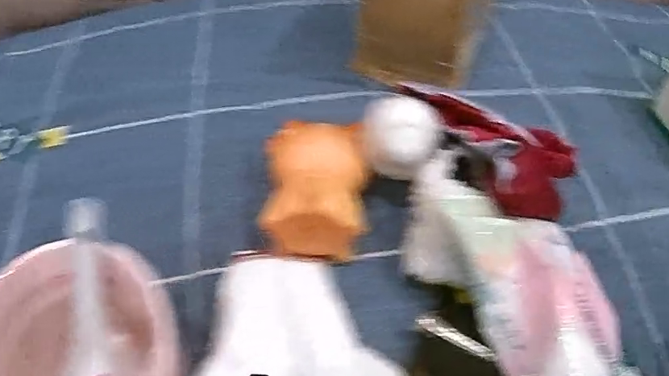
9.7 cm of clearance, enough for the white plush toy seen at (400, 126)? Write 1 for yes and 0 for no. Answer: 1
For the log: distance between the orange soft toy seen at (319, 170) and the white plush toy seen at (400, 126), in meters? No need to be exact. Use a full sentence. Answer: Going straight from the orange soft toy seen at (319, 170) to the white plush toy seen at (400, 126) covers 0.05 m.
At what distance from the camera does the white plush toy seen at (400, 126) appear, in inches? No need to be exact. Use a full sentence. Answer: The white plush toy seen at (400, 126) is at a depth of 9 in.
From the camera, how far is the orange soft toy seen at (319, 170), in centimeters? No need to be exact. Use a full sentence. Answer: The distance from the camera to the orange soft toy seen at (319, 170) is 25 cm.
